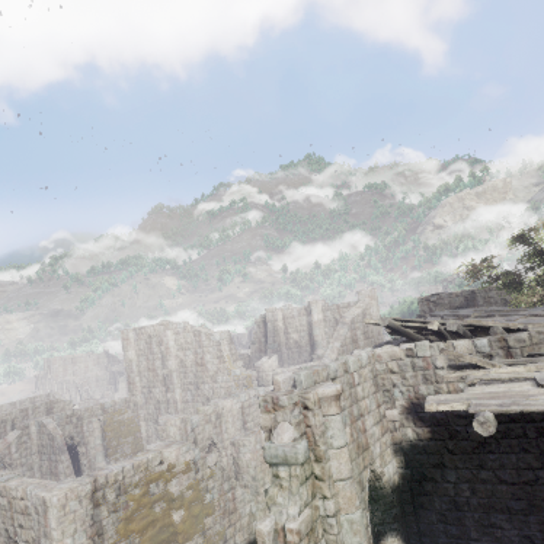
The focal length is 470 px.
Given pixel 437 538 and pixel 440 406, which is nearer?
pixel 440 406

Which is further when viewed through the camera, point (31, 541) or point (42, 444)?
point (42, 444)

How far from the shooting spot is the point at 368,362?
1367 cm

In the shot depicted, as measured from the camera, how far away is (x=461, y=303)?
31025 mm

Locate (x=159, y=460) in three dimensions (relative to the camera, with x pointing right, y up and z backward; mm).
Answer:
(-4345, -7325, -17364)

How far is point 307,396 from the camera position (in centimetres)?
948

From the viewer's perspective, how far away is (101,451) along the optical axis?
35.9 m

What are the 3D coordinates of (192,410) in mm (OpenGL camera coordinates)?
(-6560, -11627, -37455)

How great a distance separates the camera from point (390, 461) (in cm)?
1371

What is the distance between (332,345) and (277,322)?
447 inches

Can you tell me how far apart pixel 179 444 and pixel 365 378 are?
892cm

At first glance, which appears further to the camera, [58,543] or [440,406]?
[58,543]

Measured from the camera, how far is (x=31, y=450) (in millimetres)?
31970

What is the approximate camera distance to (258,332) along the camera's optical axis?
149 ft

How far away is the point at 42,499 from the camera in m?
13.8

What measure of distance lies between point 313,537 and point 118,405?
3370 centimetres

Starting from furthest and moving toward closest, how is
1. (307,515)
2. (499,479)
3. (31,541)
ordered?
(31,541) > (499,479) > (307,515)

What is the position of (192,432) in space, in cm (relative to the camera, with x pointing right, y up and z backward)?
(-448, -917, -2555)

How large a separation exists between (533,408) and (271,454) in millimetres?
4767

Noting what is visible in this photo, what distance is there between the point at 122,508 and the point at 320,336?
90.7 ft

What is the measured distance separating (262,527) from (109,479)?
30.4ft

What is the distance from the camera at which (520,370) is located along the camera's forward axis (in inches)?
409

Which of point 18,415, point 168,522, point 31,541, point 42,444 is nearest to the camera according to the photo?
point 31,541
